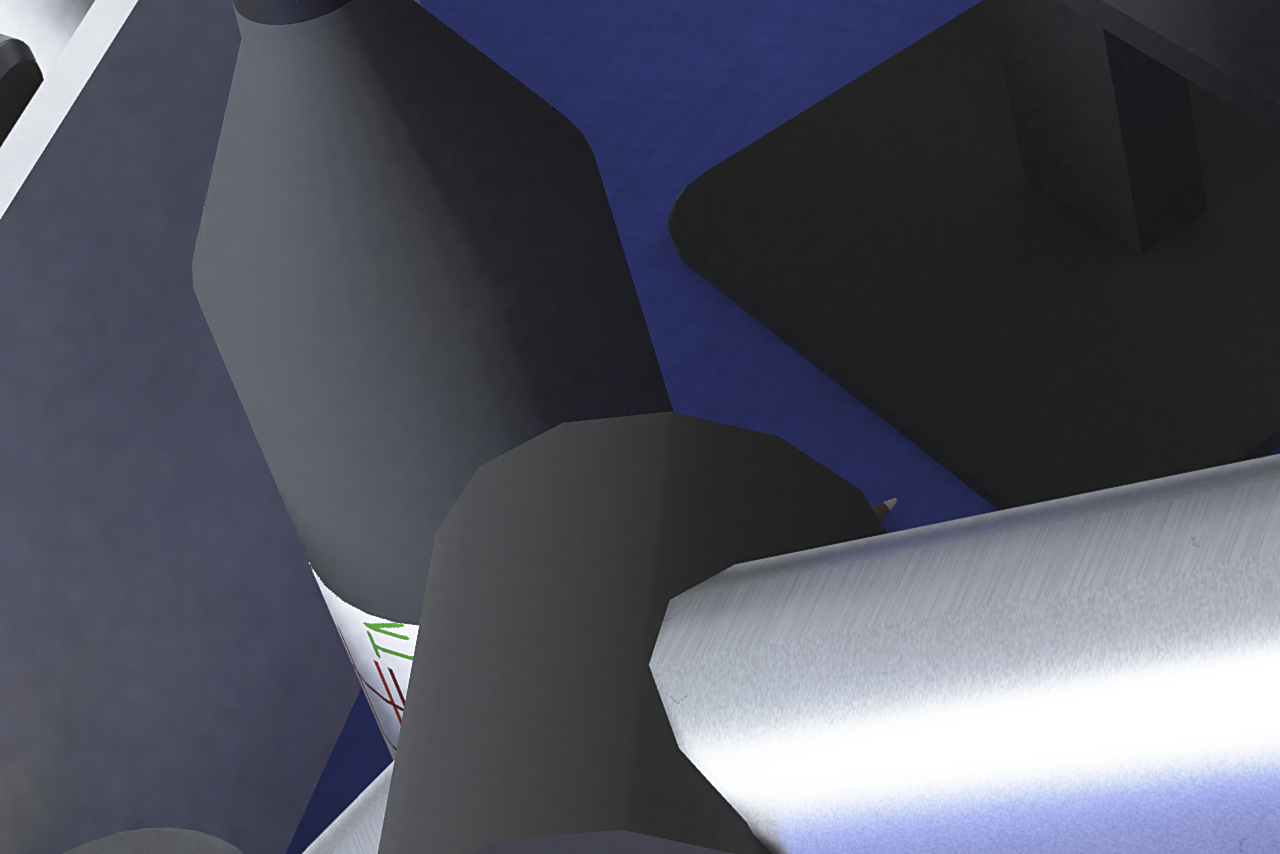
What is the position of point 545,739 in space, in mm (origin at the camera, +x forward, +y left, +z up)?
(535, 15, -50)

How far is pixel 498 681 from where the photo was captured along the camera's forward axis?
1.807 ft

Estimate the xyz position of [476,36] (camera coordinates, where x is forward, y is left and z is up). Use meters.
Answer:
(1.152, 0.056, 0.134)

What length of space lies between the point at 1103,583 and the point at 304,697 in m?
0.45

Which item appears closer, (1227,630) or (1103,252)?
(1227,630)

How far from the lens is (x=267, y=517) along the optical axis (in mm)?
878

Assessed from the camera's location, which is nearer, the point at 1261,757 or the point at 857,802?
the point at 1261,757

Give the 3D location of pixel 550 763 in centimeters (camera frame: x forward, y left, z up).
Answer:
(53.1, 1.4, -5.3)

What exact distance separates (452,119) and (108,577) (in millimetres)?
194

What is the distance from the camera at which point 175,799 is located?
838mm

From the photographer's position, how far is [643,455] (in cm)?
57.9

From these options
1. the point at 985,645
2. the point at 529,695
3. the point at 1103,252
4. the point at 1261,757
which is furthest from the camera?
the point at 1103,252

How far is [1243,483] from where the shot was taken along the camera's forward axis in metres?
0.48

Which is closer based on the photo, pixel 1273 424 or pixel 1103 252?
pixel 1273 424

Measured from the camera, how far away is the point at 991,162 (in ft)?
3.35

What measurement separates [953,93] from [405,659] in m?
0.39

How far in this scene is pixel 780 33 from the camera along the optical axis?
111.2 centimetres

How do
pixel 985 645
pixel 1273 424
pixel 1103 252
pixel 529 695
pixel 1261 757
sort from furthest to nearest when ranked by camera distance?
pixel 1103 252
pixel 1273 424
pixel 529 695
pixel 985 645
pixel 1261 757

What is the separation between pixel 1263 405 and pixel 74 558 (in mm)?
333

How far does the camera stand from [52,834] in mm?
784

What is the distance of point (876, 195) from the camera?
40.27 inches

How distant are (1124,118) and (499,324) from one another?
326 mm

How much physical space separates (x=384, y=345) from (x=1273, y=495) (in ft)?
0.78
